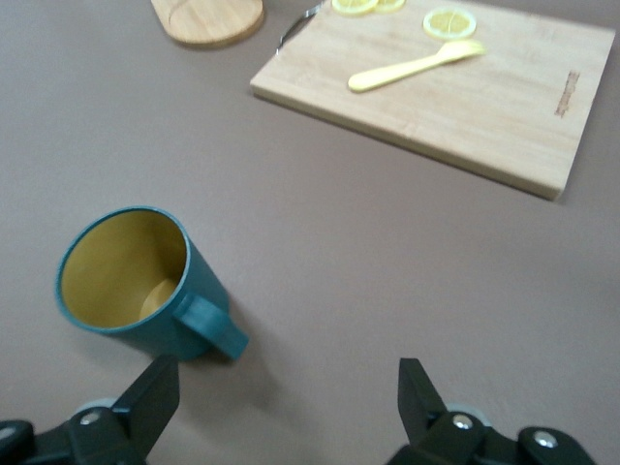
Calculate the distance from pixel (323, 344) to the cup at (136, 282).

6.0 inches

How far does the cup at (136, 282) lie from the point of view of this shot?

11.4 inches

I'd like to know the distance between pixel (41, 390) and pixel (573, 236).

17.3 inches

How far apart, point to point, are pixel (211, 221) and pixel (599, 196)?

13.6 inches

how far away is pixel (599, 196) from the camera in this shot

12.9 inches

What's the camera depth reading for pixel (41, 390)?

11.1 inches

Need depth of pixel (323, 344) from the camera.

11.1 inches

